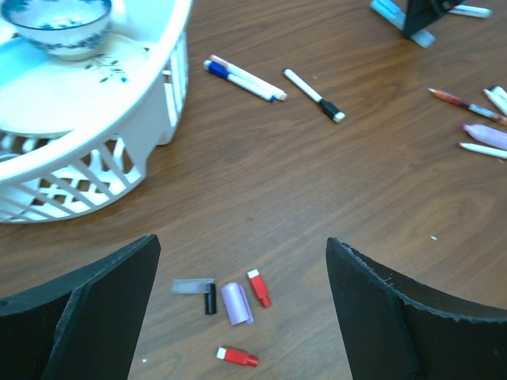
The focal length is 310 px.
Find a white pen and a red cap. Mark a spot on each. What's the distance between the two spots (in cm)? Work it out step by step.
White pen: pixel (234, 70), depth ≈ 42.9 cm
Red cap: pixel (259, 288), depth ≈ 32.6 cm
Difference in the image plane ≈ 27.3 cm
Depth difference = 42.9 − 32.6 = 10.3 cm
Total distance = √(difference in the image plane² + depth difference²) = √(27.3² + 10.3²) = 29.2 cm
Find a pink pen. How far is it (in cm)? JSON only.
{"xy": [483, 134], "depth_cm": 42.2}
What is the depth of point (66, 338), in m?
0.08
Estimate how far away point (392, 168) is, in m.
0.41
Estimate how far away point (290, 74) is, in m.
0.44
